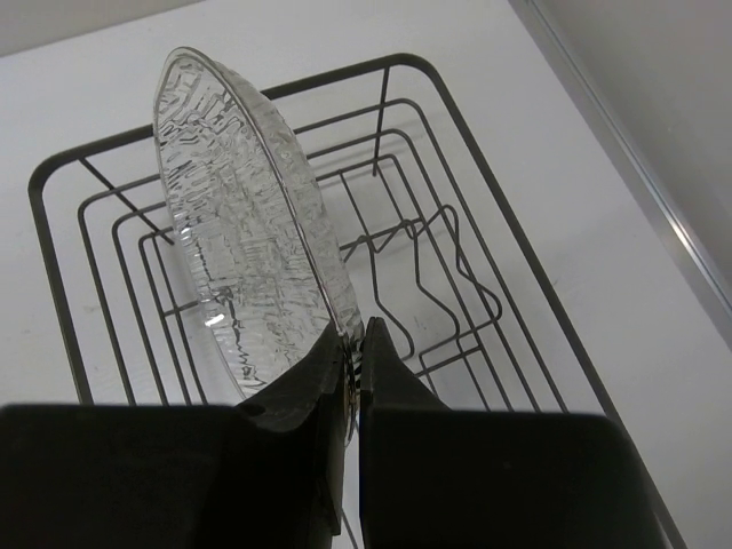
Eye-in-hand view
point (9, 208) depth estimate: 35 cm.
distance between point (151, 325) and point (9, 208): 15 cm.
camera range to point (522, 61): 43 cm.
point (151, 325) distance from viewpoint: 34 cm.
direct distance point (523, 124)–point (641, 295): 18 cm.
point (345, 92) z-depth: 41 cm.
